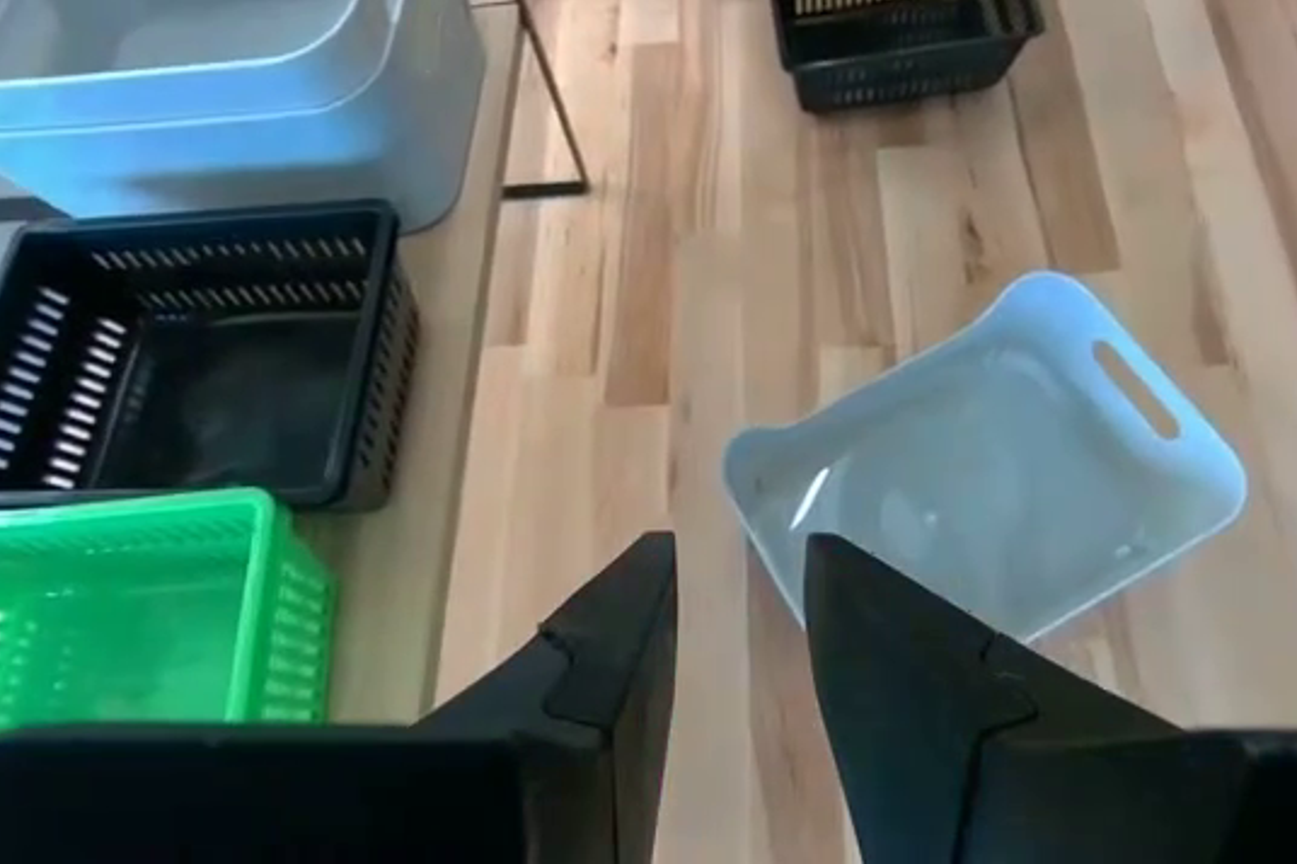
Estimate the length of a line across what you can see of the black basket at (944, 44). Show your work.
True size ≈ 14.7 cm
Edges: (782, 52), (1019, 52)
Apparent size = 1019 − 782 = 237 px
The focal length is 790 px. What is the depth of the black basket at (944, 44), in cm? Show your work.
Distance from the camera = focal length × true size ÷ apparent size = 790 × 14.7 ÷ 237 = 49.0 cm
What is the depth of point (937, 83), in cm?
49.5
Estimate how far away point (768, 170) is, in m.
0.520
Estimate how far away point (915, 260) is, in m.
0.481
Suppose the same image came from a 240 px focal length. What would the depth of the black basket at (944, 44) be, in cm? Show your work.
Distance from the camera = focal length × true size ÷ apparent size = 240 × 14.7 ÷ 237 = 14.9 cm
